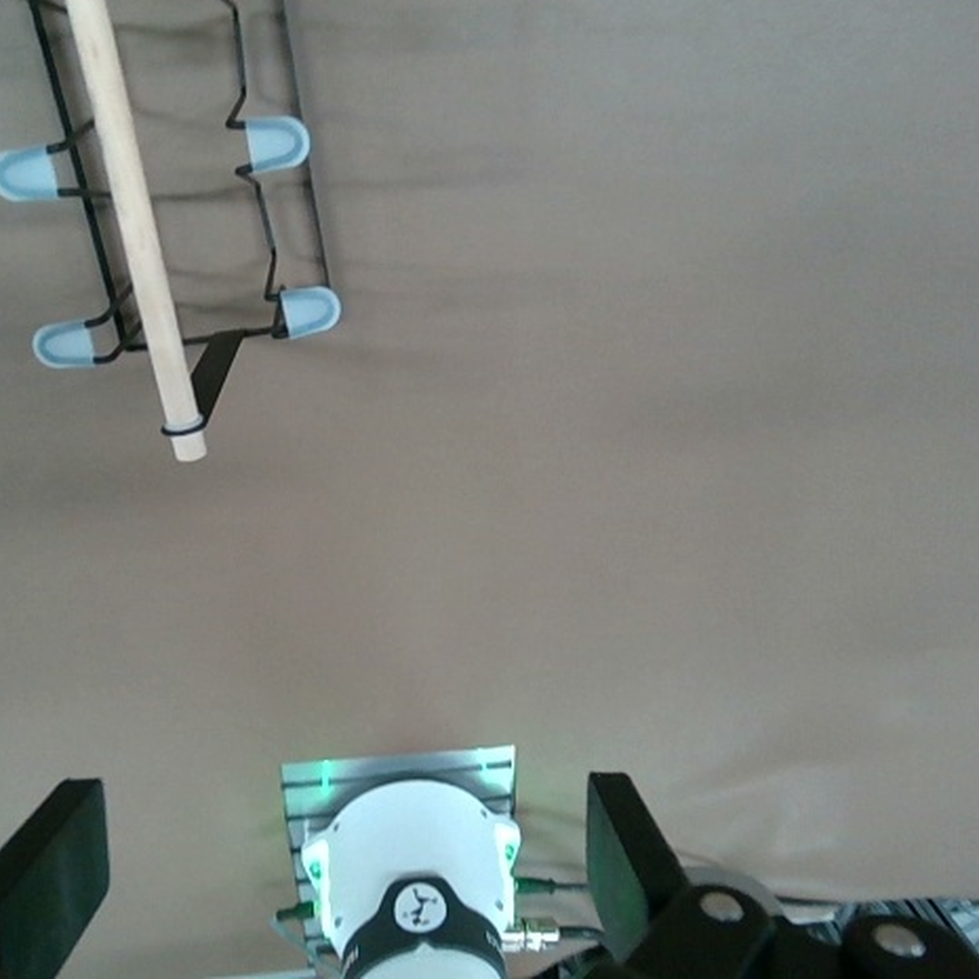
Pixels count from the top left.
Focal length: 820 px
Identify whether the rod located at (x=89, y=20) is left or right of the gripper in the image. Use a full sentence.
To bring the tool in line with the rod located at (x=89, y=20), nudge it left.
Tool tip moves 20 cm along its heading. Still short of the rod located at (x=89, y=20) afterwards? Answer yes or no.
no
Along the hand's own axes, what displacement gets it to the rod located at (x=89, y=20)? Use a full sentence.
The hand-frame displacement from the fingertips to the rod located at (x=89, y=20) is 9.8 cm left, 21.2 cm up and 13.5 cm forward.
